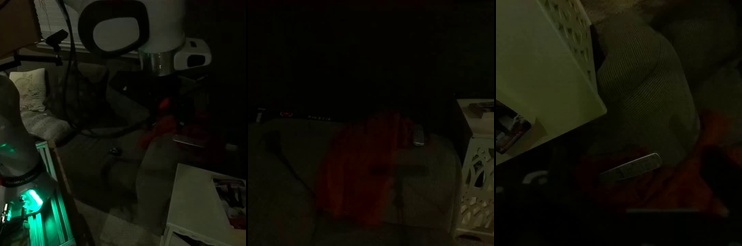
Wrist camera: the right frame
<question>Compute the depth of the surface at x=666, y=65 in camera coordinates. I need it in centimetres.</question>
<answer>Around 66.3 centimetres</answer>
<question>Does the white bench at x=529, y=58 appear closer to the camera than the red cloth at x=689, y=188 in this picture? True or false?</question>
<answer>True</answer>
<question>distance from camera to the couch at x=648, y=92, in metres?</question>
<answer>Around 0.605 metres</answer>
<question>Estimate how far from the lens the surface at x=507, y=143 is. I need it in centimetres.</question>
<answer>Around 45.8 centimetres</answer>
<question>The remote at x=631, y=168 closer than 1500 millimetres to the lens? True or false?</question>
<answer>True</answer>
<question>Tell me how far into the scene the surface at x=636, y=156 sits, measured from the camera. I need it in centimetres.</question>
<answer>Around 62.1 centimetres</answer>
